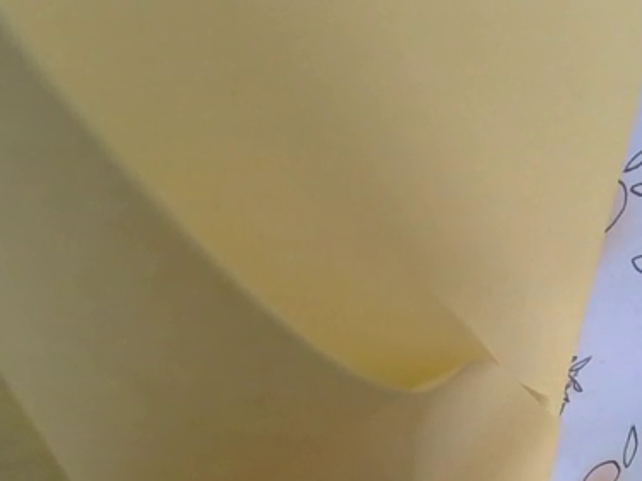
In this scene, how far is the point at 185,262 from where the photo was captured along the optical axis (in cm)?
6.0

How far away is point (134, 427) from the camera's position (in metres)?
0.064

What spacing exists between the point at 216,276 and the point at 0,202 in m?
0.018

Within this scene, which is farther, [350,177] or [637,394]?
[637,394]

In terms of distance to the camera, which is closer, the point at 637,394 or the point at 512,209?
the point at 512,209

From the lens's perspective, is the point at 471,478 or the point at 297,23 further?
the point at 471,478

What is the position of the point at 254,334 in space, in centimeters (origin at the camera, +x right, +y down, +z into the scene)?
(-0.6, 0.9, 6.5)

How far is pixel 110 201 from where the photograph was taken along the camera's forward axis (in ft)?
0.184

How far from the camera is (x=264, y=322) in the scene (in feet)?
0.215

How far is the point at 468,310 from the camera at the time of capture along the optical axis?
7.7 cm

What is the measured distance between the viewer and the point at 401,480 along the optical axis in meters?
0.080

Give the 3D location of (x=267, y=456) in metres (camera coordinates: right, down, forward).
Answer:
(-0.006, 0.023, 0.071)

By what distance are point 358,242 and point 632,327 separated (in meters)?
0.051

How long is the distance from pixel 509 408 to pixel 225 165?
0.168 ft

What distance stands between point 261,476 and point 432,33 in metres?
0.048

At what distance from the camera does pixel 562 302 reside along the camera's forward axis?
0.278 ft

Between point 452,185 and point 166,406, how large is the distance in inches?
1.42

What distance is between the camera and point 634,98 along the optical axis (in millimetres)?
77

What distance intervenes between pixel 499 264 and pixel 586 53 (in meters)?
0.025

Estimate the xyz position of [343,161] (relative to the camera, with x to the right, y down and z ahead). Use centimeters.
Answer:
(0.2, -0.7, 6.4)

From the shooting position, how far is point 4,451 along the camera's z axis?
0.061m
